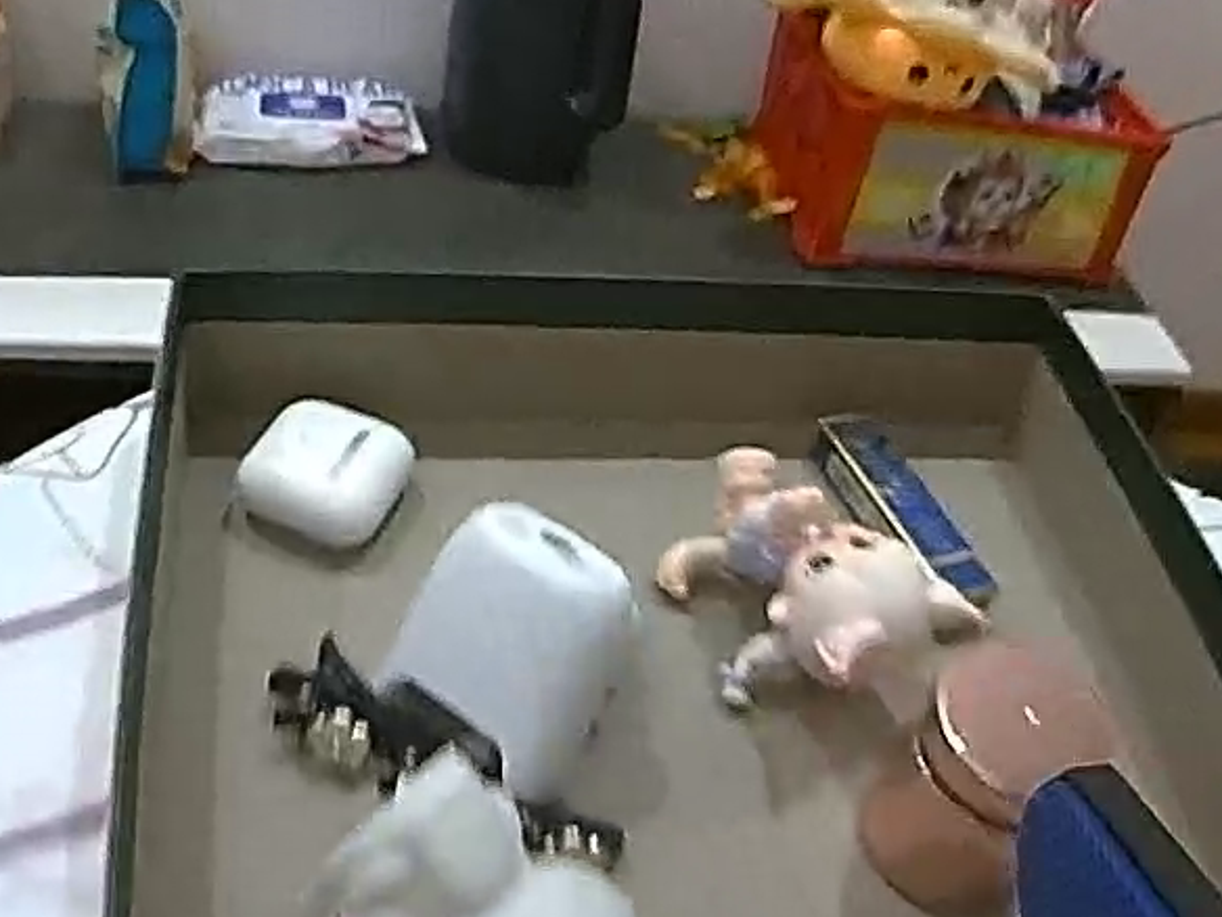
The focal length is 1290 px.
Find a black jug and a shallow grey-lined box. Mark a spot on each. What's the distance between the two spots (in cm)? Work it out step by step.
Black jug: pixel (536, 36), depth ≈ 100.2 cm
Shallow grey-lined box: pixel (1179, 553), depth ≈ 31.9 cm
Offset across the image ≈ 36.6 cm
Depth offset = 100.2 - 31.9 = 68.3 cm
Total distance = √(offset across the image² + depth offset²) = √(36.6² + 68.3²) = 77.5 cm
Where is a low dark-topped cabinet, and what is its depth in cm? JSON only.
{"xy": [298, 222], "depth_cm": 102.0}
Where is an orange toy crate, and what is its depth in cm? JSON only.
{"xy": [967, 158], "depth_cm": 99.8}
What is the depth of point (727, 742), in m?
0.318
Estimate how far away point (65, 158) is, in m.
1.061
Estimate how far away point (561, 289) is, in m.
0.373
